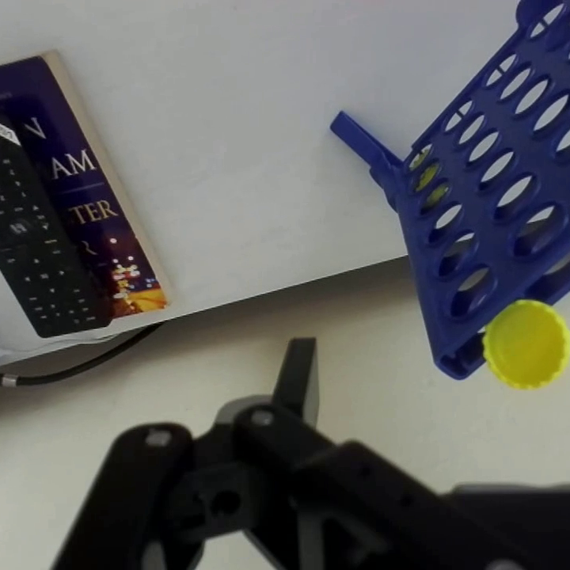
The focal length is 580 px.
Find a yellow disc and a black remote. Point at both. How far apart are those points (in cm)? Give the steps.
Yellow disc: pixel (526, 344), depth ~ 20.5 cm
Black remote: pixel (20, 225), depth ~ 38.1 cm
Gap in the image plane ~ 29.0 cm
Depth gap = 38.1 - 20.5 = 17.6 cm
Total distance = sqrt(gap in the image plane**2 + depth gap**2) = sqrt(29.0**2 + 17.6**2) = 33.9 cm
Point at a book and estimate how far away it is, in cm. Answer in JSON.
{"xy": [87, 189], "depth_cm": 39.8}
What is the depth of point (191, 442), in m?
0.11
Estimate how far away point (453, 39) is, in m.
0.39
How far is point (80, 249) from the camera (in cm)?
40.7
